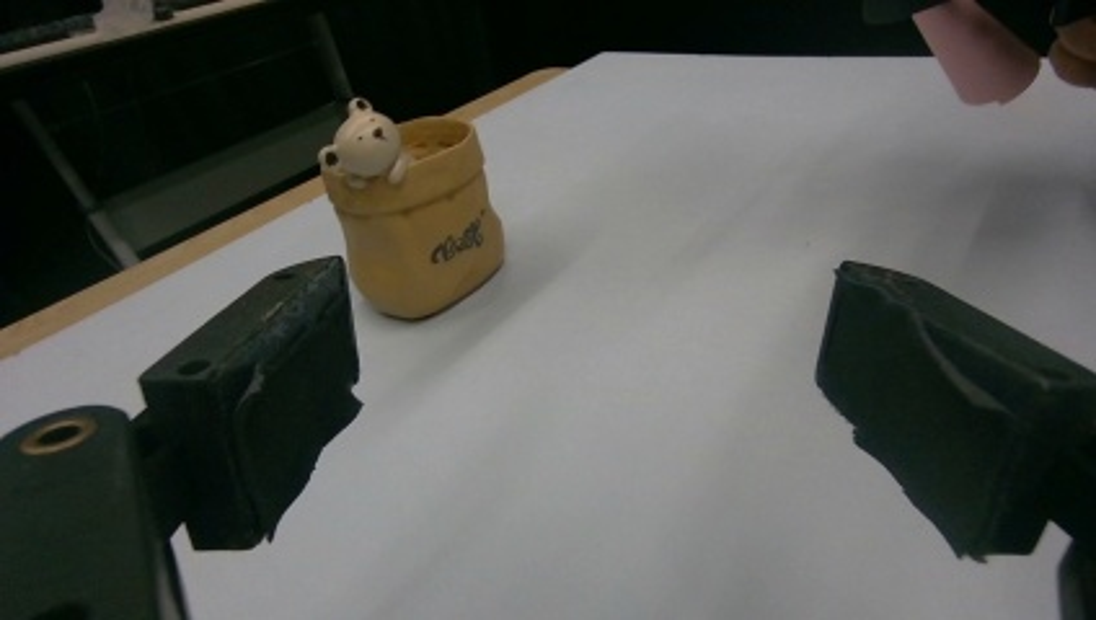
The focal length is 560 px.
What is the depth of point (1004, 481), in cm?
6.5
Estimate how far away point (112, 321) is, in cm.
34.2
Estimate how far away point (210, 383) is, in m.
0.064
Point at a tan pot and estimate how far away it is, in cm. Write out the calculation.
Position in the image: (412, 220)
Opposite edges: (388, 118), (444, 309)
Size in the image = √((444 − 388)² + (309 − 118)²) = 199 px
True size ≈ 9.5 cm
Depth = focal length × true size ÷ size in the image = 560 × 9.5 ÷ 199 = 26.7 cm
